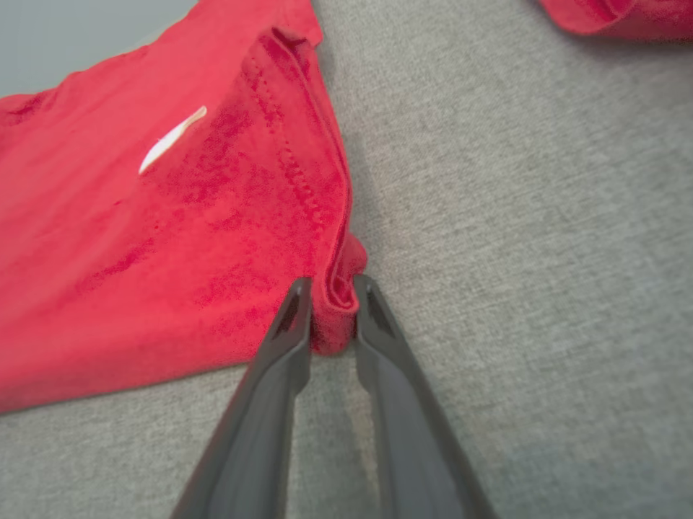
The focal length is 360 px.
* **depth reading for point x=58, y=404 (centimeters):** 12
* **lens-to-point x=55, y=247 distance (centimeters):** 14
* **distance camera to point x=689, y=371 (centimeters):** 8
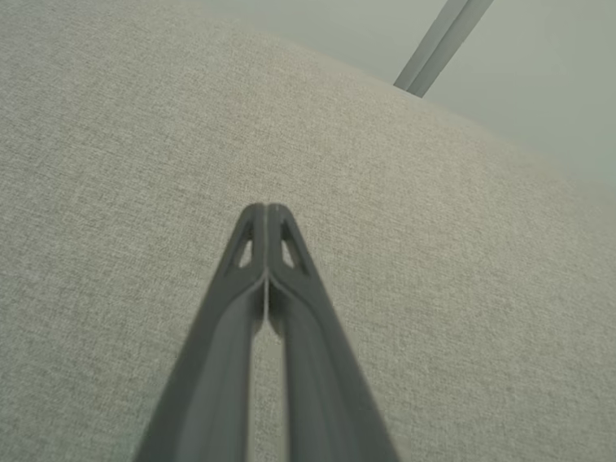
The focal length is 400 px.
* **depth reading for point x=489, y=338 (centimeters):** 24
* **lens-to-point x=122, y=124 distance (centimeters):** 21
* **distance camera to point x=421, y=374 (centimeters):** 20
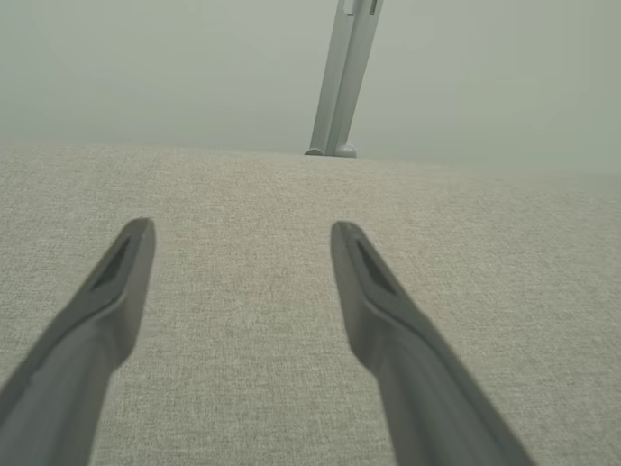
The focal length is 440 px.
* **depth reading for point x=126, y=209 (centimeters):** 31
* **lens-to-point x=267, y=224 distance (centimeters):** 32
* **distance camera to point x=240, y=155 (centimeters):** 44
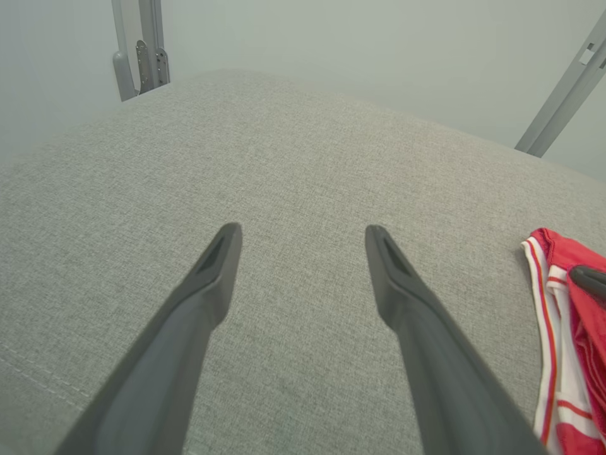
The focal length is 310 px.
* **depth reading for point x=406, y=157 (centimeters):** 33
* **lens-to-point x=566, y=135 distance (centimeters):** 68
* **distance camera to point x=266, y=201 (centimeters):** 25
